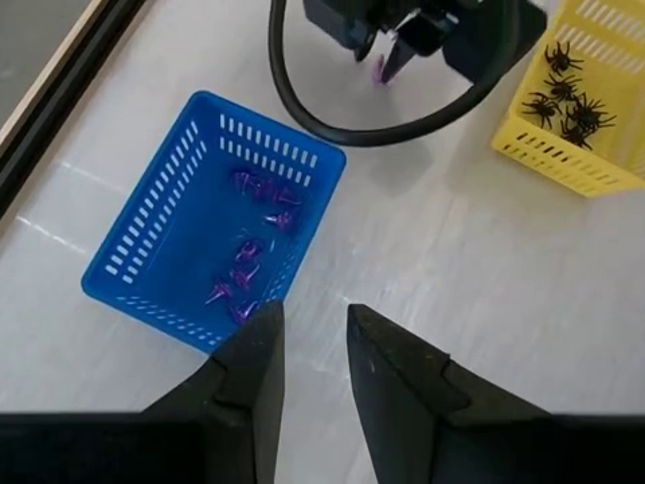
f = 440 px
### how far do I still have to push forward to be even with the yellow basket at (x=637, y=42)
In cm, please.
29.0 centimeters along the approach axis.

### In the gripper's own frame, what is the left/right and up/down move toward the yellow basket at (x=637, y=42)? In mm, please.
Move 281 millimeters right and 92 millimeters up.

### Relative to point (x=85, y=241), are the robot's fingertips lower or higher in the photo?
The robot's fingertips are lower in the photo.

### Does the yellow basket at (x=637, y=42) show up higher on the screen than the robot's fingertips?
Yes.

